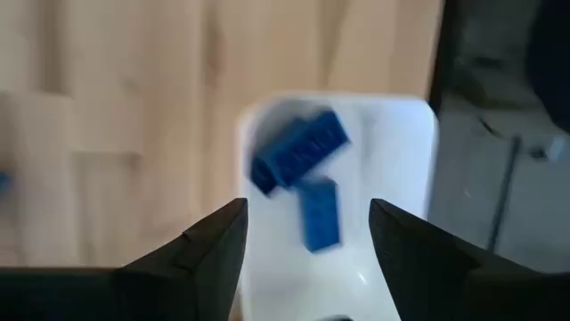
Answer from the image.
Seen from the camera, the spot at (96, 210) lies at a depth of 0.22 metres.
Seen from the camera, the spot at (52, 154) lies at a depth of 0.20 metres.
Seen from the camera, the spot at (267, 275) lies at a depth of 0.28 metres.
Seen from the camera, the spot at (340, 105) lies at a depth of 0.27 metres.
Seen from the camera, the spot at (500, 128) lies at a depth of 1.39 metres.
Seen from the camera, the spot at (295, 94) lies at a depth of 0.25 metres.
